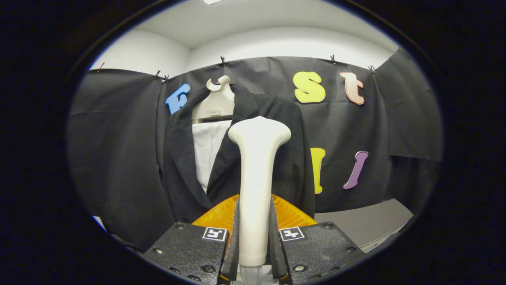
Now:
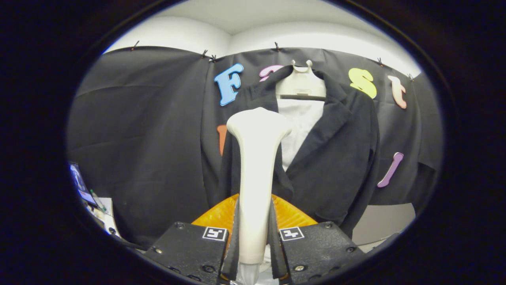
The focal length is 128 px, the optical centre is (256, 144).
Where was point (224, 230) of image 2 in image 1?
on the gripper
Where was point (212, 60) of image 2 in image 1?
[165, 81]
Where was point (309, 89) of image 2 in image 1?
[219, 109]
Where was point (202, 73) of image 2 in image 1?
[155, 95]
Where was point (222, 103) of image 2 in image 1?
hidden
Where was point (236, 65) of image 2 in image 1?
[184, 85]
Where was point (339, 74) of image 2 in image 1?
[282, 82]
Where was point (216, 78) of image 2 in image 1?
[166, 100]
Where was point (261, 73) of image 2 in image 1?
hidden
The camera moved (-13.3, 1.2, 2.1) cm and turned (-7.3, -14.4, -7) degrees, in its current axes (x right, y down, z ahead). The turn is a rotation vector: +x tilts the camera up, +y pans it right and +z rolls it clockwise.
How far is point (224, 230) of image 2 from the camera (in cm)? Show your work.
Same point in image 1: it moves with the camera, so can't triangulate
Depth by eye ≈ 6.2 cm
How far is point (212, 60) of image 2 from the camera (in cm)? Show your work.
Same point in image 1: (165, 81)
Lens distortion: too large to triangulate
Depth by eye ≈ 82.0 cm
